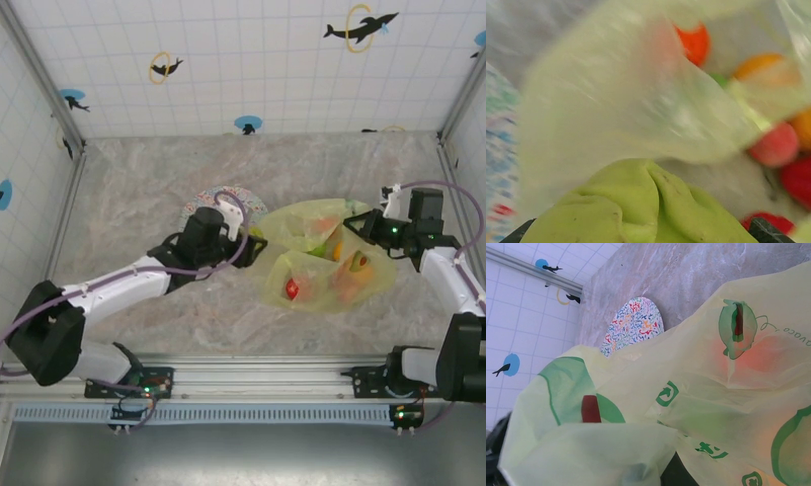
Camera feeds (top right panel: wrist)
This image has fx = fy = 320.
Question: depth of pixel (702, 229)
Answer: It's roughly 8.0 cm from the lens.

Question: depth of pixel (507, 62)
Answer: It's roughly 27.1 cm from the lens.

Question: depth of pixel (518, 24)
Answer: It's roughly 29.4 cm from the lens.

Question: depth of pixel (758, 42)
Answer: It's roughly 38.7 cm from the lens.

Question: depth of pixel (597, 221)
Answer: It's roughly 7.1 cm from the lens.

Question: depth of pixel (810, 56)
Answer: It's roughly 18.3 cm from the lens.

